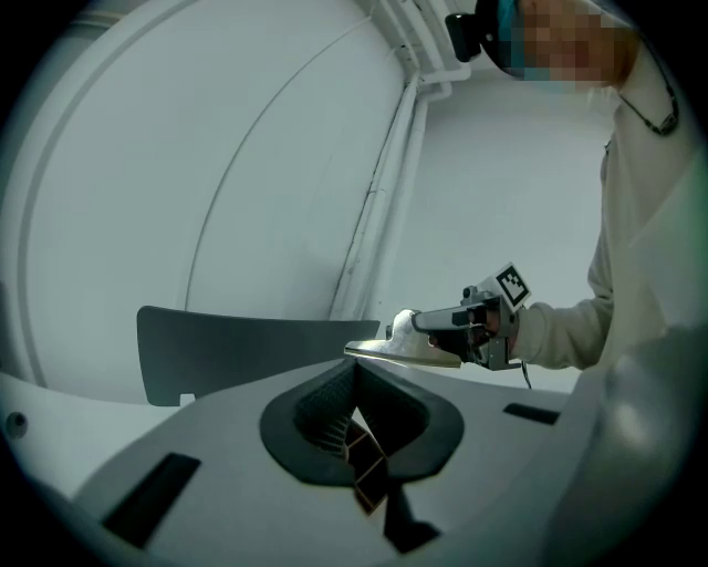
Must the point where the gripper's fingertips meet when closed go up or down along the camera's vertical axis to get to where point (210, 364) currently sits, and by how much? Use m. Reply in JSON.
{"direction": "down", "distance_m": 0.128}

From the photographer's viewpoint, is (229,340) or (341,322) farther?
(341,322)

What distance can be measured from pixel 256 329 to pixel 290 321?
9.1cm

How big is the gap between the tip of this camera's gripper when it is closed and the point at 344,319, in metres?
0.532

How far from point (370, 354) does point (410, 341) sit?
0.063 meters

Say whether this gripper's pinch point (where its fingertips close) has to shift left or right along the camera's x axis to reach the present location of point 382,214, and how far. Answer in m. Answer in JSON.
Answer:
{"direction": "right", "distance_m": 0.105}

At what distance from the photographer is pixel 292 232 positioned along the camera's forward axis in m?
0.493

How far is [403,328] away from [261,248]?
1.375 ft

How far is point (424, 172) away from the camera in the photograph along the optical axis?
1.022m

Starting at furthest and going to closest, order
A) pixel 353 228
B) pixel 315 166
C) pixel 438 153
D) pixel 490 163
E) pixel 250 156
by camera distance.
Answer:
1. pixel 438 153
2. pixel 490 163
3. pixel 353 228
4. pixel 315 166
5. pixel 250 156

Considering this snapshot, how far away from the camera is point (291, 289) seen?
54.0 centimetres

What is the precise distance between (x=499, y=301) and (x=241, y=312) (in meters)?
0.579

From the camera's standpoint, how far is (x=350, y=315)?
0.630 meters

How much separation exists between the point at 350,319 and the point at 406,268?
0.532m

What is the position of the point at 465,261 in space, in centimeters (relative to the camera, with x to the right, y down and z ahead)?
(61.6, -10.8, 83.0)

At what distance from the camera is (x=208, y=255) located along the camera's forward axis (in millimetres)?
329

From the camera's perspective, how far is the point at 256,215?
0.396 metres

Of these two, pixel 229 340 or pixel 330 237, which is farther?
pixel 330 237

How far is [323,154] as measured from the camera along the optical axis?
1.616 ft

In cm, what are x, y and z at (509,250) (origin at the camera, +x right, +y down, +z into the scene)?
(85.1, -16.8, 71.8)

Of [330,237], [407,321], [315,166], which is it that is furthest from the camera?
[330,237]

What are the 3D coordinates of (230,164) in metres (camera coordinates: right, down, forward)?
(-0.305, -0.289, 0.305)

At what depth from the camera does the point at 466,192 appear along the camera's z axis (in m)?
0.868

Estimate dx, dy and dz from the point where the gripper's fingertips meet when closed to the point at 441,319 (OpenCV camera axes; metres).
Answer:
(0.114, 0.000, 0.105)

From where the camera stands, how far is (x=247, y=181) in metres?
0.351

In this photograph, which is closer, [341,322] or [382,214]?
[341,322]

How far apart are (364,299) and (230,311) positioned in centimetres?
55.2
